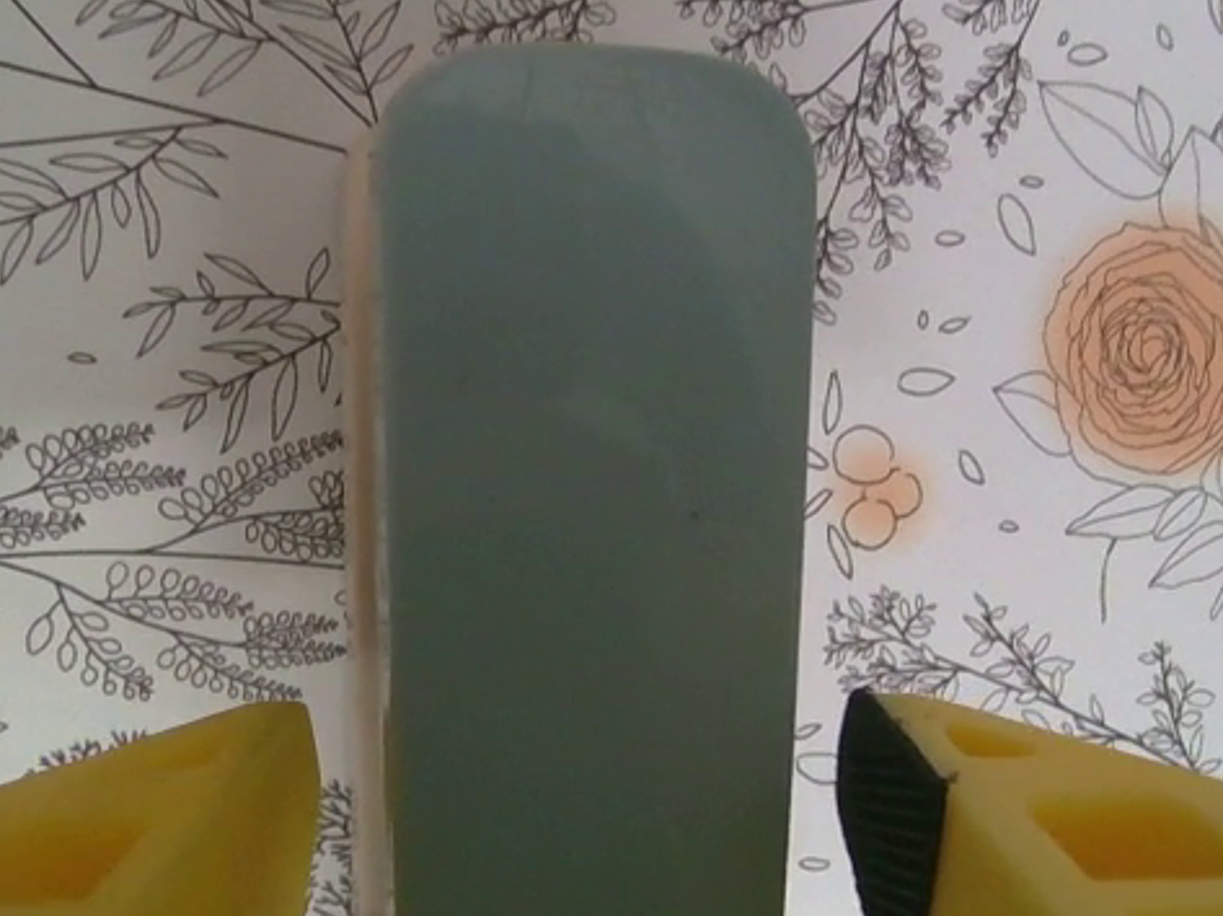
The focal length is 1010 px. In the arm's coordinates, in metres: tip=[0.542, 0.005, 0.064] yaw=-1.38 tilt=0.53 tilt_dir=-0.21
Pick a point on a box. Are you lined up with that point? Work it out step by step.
Box: pixel (588, 529)
Spot straight below the gripper: (586, 743)
Gap right in the picture ≈ -0.005 m
Gap up in the picture ≈ 0.022 m
Picture right, in the arm's axes = (cos(yaw), sin(yaw)) = (cos(-1.38), sin(-1.38)) = (0.190, -0.982)
Picture up, in the arm's axes = (-sin(yaw), cos(yaw)) = (0.982, 0.190)
Move = gap right * picture right + gap up * picture up = -0.005 * (0.190, -0.982) + 0.022 * (0.982, 0.190) = (0.021, 0.009) m
New position = tip + move = (0.542, 0.005) + (0.021, 0.009) = (0.563, 0.014) m
Distance to move = sqrt(0.021^2 + 0.009^2) = 0.023 m
Lined up (within 0.02 m)? 0.023 >= 0.02, so no
